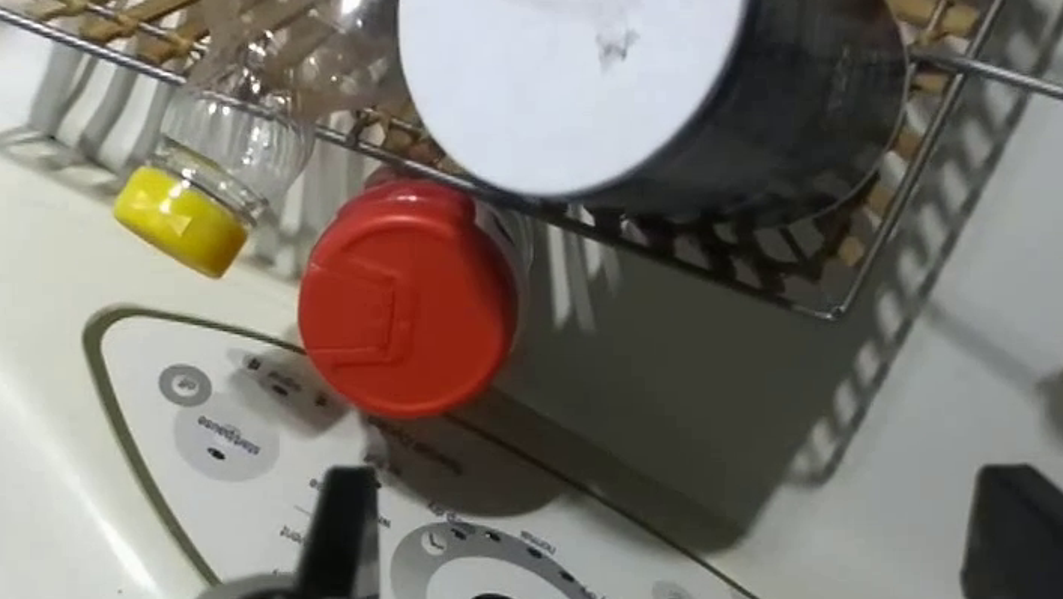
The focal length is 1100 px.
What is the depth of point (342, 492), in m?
0.15
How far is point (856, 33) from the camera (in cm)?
28.1
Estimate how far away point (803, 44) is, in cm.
24.7
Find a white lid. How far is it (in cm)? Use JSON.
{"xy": [576, 6], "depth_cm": 23.0}
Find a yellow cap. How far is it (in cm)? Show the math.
Location: (179, 220)
Edges: (126, 185), (236, 256)
Size in pixels = sqrt((236 - 126)^2 + (256 - 185)^2) = 131 px
Physical size: about 3.4 cm
Depth = focal length * physical size / size in pixels = 1100 * 3.4 / 131 = 28.5 cm
